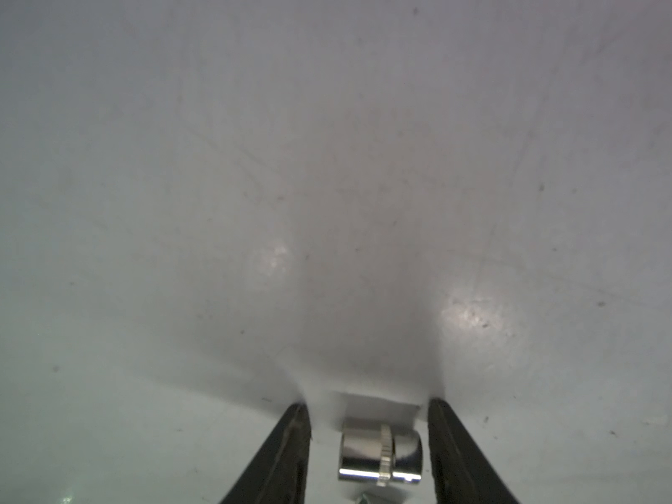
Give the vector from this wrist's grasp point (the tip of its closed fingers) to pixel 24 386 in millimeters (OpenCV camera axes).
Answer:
(-106, -10, 3)

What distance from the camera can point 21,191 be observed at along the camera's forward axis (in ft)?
0.223

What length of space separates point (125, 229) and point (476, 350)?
97 mm

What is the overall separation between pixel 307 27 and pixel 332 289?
53 millimetres

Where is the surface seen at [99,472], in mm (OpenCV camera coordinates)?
(-92, 80, 118)

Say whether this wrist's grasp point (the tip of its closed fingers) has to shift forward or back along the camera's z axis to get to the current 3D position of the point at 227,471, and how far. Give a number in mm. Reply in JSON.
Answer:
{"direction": "forward", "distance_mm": 18}

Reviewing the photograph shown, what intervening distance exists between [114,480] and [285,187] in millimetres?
136

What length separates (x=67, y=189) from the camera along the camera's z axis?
67mm

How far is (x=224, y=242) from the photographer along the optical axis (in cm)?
7.1

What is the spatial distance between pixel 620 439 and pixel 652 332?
0.158 ft

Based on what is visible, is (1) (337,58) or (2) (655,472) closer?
(1) (337,58)

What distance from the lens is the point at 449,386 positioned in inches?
3.44

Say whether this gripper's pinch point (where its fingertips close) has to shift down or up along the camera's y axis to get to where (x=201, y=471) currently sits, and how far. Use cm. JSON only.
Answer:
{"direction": "down", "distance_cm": 2.9}

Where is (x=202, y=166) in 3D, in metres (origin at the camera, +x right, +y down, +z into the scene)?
(-0.028, -0.017, 0.063)

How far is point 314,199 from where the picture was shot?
64 mm

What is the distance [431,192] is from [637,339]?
0.249 ft

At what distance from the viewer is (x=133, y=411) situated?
10.0 cm

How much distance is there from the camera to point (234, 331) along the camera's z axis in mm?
83

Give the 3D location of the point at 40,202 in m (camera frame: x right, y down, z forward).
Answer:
(-0.066, -0.010, 0.069)

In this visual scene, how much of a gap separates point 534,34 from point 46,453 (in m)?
0.189

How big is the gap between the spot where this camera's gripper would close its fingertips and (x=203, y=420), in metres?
0.053

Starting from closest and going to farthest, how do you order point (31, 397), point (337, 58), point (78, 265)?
point (337, 58)
point (78, 265)
point (31, 397)

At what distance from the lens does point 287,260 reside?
0.072 metres

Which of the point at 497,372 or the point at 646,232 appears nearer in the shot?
the point at 646,232

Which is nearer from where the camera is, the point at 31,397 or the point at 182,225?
the point at 182,225

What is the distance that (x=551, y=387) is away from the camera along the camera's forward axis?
0.277ft

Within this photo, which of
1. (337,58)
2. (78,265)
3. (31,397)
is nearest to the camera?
(337,58)
